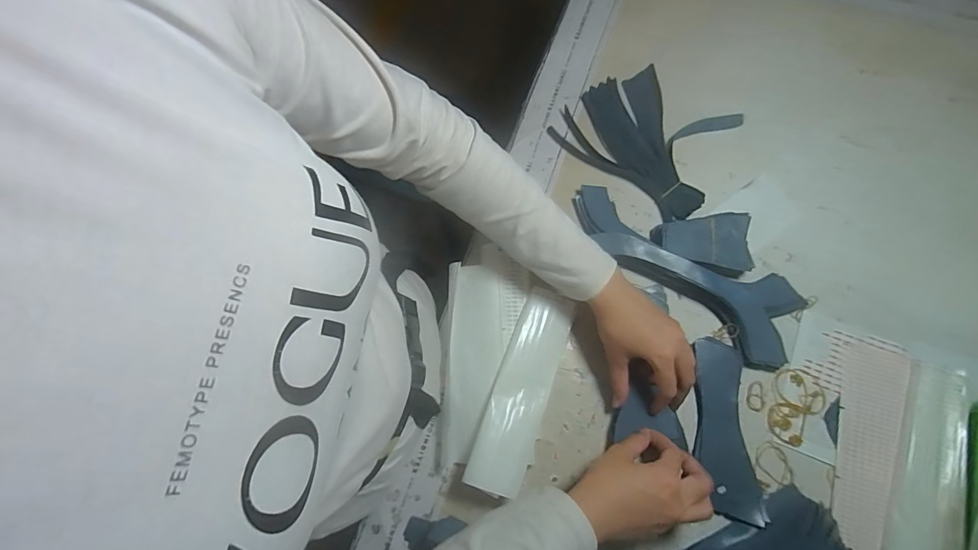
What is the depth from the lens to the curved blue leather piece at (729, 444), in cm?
44.0
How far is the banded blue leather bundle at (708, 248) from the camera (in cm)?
47.5
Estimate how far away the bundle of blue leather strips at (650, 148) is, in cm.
51.9
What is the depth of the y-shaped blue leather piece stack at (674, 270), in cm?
47.3
